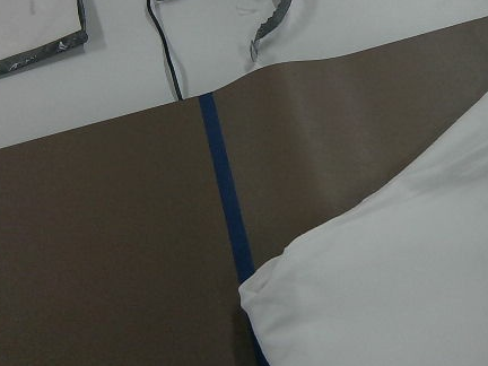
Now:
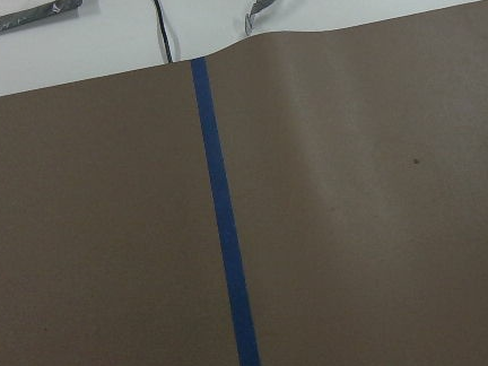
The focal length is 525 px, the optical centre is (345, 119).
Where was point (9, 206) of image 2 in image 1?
[28, 257]
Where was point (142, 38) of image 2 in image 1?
[150, 71]
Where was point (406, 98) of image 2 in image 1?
[416, 123]
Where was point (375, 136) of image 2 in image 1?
[388, 163]
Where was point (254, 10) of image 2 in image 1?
[259, 35]
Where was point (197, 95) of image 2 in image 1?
[207, 132]
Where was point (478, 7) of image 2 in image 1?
[484, 23]
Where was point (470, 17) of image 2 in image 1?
[476, 34]
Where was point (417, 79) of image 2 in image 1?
[427, 102]
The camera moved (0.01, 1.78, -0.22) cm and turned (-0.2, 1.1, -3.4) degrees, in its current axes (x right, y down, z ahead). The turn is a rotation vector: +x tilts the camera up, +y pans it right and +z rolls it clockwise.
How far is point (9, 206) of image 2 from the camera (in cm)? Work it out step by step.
Same point in image 1: (28, 257)
Lens distortion: small
Corrected for the turn = (28, 257) rotated by (0.2, -1.1, 3.4) degrees = (7, 237)
Shift in y = 237 − 206 = 31 px
Pixels from centre = 237 − 119 = 118 px
Depth = (focal length × move down − pixels from centre × move ahead) / shift = (525 × 1.78 − 118 × (-0.22)) / 31 = (934.5 − (-25.96)) / 31 = 960.46 / 31 = 31.0 cm
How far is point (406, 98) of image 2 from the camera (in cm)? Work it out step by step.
Same point in image 1: (416, 123)
Lens distortion: small
Corrected for the turn = (416, 123) rotated by (0.2, -1.1, 3.4) degrees = (405, 125)
Shift in y = 125 − 98 = 27 px
Pixels from centre = 125 − 119 = 6 px
Depth = (focal length × move down − pixels from centre × move ahead) / shift = (525 × 1.78 − 6 × (-0.22)) / 27 = (934.5 − (-1.32)) / 27 = 935.82 / 27 = 34.7 cm
